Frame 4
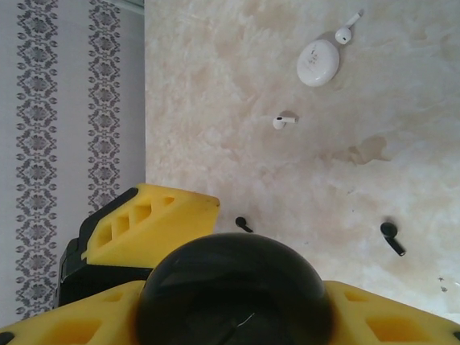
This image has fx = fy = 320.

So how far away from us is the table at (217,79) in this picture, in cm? About 51.1 centimetres.
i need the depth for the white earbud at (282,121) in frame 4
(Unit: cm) About 39.1 centimetres.
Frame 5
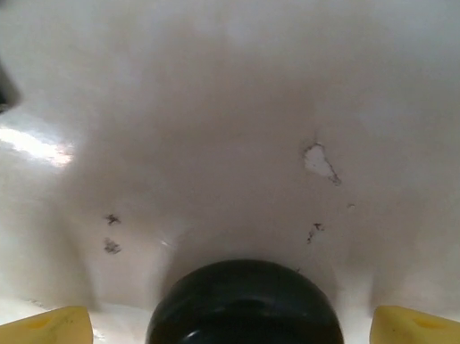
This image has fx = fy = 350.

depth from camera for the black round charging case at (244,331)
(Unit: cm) About 7.5 centimetres.
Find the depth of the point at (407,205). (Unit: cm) About 8.3 centimetres.
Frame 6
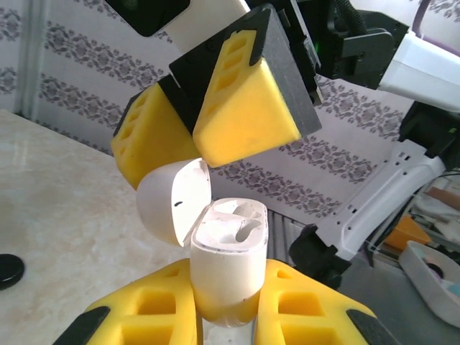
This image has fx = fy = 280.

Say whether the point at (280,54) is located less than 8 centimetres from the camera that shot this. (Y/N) N.
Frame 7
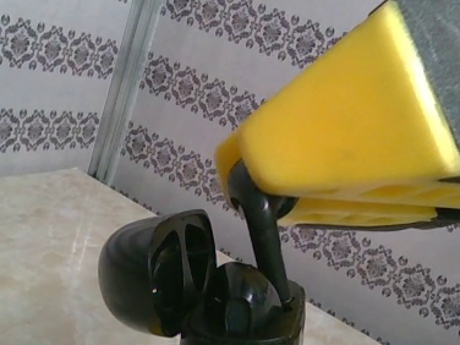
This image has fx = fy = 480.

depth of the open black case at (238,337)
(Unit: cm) About 7.4 centimetres.
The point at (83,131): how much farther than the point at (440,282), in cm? About 19.7 centimetres.
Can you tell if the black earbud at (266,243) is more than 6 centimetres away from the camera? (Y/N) Y.
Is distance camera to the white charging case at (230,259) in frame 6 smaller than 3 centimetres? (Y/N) N.
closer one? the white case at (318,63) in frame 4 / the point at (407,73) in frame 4 The point at (407,73) in frame 4.
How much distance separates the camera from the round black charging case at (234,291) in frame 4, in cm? About 7.4 centimetres.
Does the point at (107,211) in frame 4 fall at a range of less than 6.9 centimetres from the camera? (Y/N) N.
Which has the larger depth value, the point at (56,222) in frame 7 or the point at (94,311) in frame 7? The point at (56,222) in frame 7.
